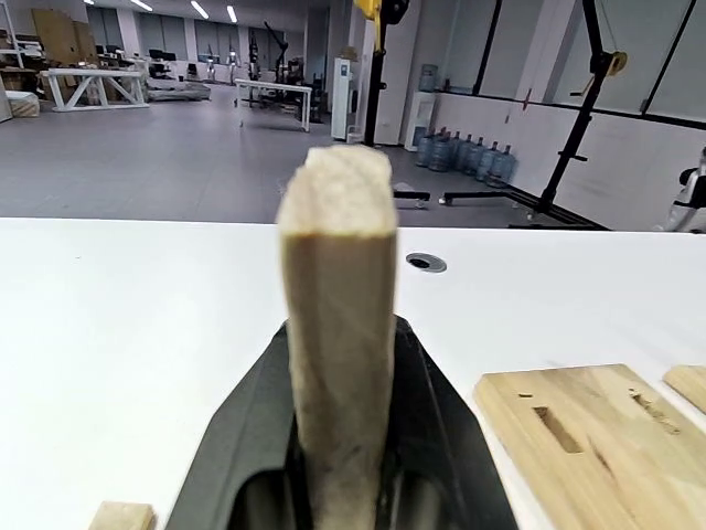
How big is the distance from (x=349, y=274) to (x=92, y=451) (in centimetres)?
24.1

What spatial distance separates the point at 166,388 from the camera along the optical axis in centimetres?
24.7

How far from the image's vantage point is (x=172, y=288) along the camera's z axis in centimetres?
35.2

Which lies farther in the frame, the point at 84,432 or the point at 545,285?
the point at 545,285

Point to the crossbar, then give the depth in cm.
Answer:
(335, 331), 5.2 cm

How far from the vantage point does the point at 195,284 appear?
363 mm

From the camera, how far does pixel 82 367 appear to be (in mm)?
254

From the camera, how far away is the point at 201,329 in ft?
1.00

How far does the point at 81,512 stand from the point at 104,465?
0.088 feet

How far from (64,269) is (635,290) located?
71.4cm

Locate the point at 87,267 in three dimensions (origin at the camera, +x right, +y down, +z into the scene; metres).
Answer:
(-0.288, -0.024, 0.366)

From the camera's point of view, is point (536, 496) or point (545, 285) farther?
point (545, 285)

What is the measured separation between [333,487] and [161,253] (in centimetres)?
42.5

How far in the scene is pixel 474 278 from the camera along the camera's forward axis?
44.8cm

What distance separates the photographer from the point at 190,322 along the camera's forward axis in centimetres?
31.0

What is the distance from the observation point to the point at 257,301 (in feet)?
1.15

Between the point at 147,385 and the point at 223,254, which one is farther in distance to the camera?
the point at 223,254

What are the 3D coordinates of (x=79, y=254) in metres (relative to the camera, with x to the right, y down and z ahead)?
(-0.313, -0.040, 0.386)
